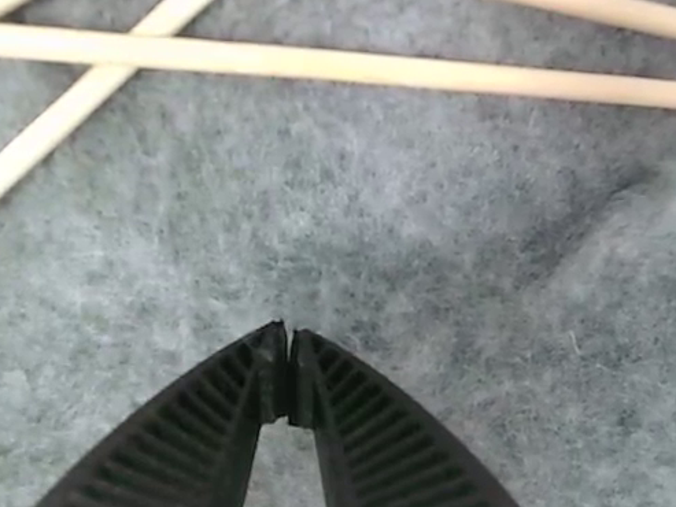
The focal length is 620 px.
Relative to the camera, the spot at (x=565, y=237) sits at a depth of 5 in.
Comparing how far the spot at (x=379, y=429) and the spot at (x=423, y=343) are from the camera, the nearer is the spot at (x=379, y=429).
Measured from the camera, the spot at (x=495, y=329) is 6 in away.
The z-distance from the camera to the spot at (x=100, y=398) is 5 in.
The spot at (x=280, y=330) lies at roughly 5 in from the camera.
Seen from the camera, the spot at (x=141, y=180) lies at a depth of 5 in.
